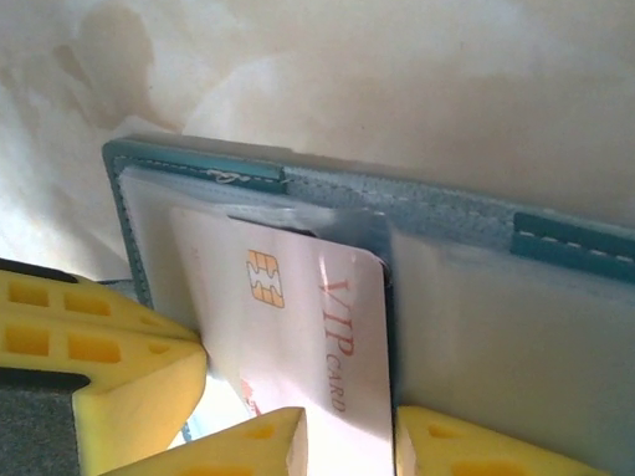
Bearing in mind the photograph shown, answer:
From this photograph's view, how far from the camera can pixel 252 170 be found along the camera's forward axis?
0.095 m

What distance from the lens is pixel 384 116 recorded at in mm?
75

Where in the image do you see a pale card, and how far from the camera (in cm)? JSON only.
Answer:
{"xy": [312, 315], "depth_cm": 9.3}

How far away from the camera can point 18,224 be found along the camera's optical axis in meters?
0.186

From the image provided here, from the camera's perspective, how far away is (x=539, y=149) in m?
0.063

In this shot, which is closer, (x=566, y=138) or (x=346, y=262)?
(x=566, y=138)

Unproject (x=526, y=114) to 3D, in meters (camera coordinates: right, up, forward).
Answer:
(0.027, 0.016, 0.062)

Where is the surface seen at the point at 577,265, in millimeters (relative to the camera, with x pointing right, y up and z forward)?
(36, -4, 65)

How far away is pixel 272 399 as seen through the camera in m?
0.111

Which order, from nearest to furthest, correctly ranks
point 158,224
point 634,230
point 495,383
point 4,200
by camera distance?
point 634,230 < point 495,383 < point 158,224 < point 4,200

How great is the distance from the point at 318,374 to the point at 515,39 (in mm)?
69

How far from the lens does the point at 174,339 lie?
0.116m

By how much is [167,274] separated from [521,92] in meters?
0.094

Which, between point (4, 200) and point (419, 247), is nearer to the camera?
point (419, 247)

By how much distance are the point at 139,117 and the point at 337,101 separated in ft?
0.182

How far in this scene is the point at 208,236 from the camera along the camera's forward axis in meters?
0.107

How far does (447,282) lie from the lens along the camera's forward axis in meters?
0.078

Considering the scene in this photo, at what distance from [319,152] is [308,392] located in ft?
0.164
